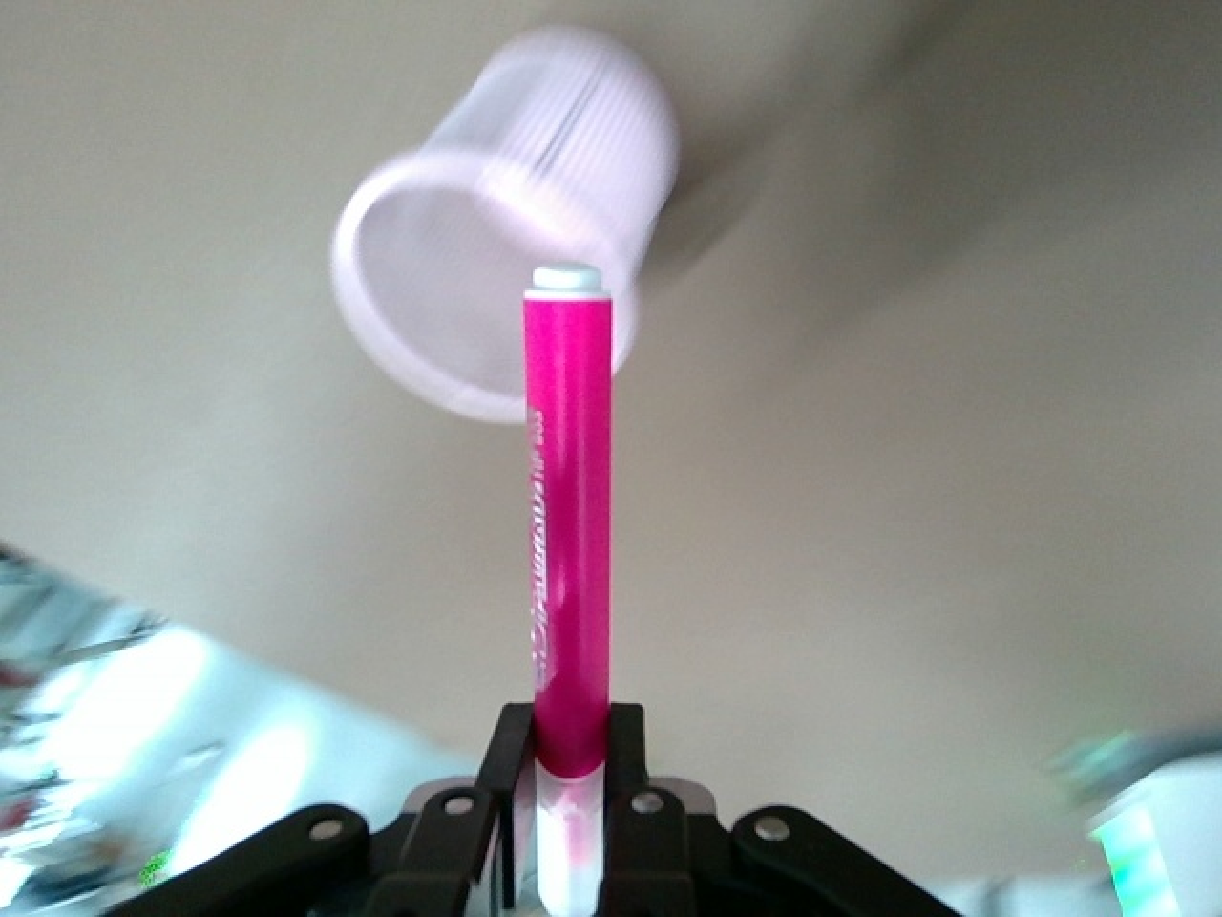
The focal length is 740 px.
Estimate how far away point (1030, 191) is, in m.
0.247
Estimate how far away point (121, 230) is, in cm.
34.7
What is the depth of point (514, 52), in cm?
23.6
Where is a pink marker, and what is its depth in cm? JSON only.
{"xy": [566, 306], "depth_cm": 11.9}
